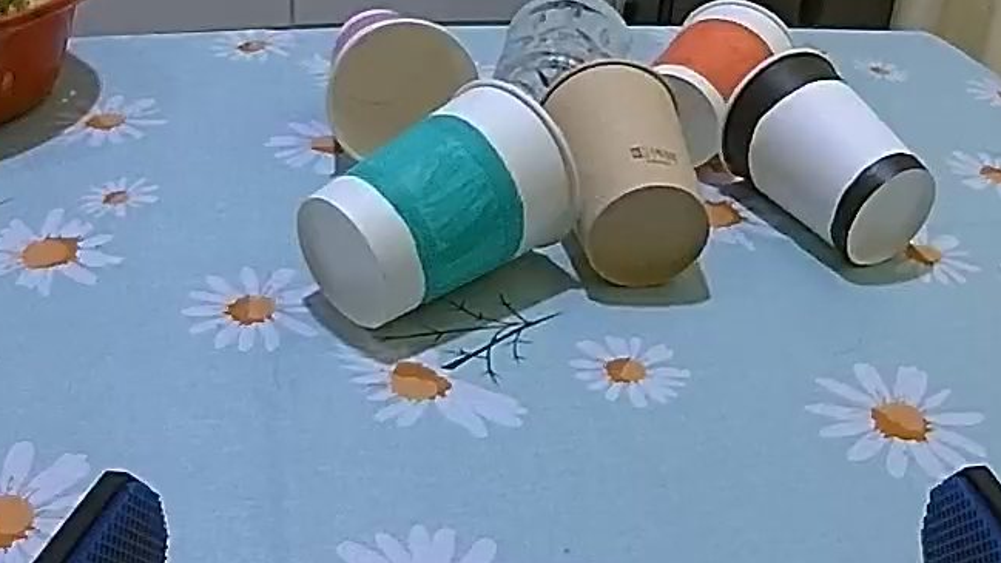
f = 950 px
In the displayed image, does the teal-banded white cup at (435,204) lie down or up relative to the blue daisy cloth at (702,512)?
Answer: up
If the blue daisy cloth at (702,512) were picked up and set down at the pink-banded cup at (397,84), which way would it have moved across the image: left or right?
Answer: left
I need the teal-banded white cup at (435,204) at the blue daisy cloth at (702,512). Do I move it left or right in the picture?
Answer: right
From the camera's view, to reach the brown paper cup at (628,173), which way must the pink-banded cup at (397,84) travel horizontally?
Answer: right
On the screen, to get to the pink-banded cup at (397,84), which vertical direction does the brown paper cup at (628,173) need to take?
Answer: up
left or right: which way does the pink-banded cup at (397,84) go to reach the orange-banded cup at (713,57)?
Answer: right
